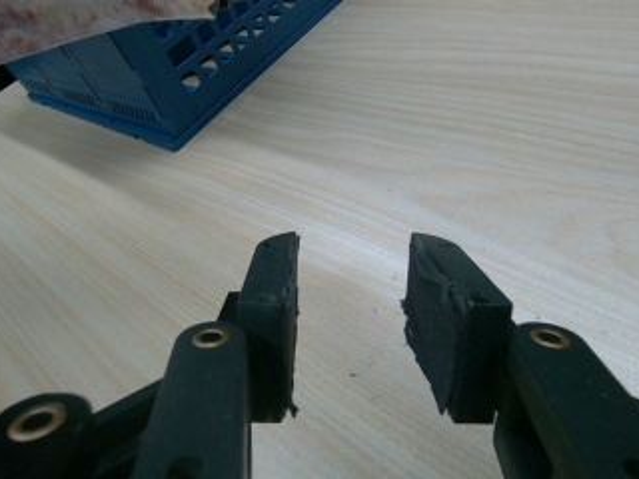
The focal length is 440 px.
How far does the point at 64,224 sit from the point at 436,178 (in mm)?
227

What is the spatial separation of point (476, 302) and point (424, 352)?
0.022 m

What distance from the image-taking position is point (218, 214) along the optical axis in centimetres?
23.8

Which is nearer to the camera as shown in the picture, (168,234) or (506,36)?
(168,234)

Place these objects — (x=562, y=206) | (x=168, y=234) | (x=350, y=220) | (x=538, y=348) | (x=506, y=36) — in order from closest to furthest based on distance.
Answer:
(x=538, y=348)
(x=562, y=206)
(x=350, y=220)
(x=168, y=234)
(x=506, y=36)

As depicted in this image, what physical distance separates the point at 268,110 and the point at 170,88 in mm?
64

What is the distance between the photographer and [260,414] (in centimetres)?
8.0

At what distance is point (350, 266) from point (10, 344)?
0.178 metres

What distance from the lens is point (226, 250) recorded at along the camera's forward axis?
218 mm

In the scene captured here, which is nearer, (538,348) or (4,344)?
(538,348)

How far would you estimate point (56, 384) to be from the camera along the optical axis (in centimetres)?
19.4

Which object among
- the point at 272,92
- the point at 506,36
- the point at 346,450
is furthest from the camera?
the point at 272,92

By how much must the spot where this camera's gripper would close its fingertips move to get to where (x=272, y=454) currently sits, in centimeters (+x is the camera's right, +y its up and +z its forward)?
(-2.4, -6.8, 3.8)

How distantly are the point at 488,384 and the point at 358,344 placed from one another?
9.3 centimetres

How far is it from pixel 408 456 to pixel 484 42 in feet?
0.804

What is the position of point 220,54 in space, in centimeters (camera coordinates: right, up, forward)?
(-6.9, 12.9, 30.0)

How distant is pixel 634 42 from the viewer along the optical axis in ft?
0.767

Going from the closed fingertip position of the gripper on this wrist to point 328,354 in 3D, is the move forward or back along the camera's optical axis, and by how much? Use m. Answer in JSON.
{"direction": "forward", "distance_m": 0.056}

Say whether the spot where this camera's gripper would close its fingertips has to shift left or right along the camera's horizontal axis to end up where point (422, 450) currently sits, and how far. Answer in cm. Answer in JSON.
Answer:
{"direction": "right", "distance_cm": 2.5}

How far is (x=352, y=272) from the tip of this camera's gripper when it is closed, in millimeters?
78

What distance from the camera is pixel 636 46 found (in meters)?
0.231

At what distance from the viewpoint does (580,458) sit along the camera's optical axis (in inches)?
1.90

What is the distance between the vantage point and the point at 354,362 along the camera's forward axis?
0.163m

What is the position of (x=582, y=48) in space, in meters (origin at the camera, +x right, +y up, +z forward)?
(0.147, 0.107, 0.242)

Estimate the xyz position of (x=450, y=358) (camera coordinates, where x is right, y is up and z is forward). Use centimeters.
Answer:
(2.3, -2.1, 7.8)

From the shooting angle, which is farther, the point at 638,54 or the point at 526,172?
the point at 638,54

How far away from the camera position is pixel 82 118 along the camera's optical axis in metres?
0.361
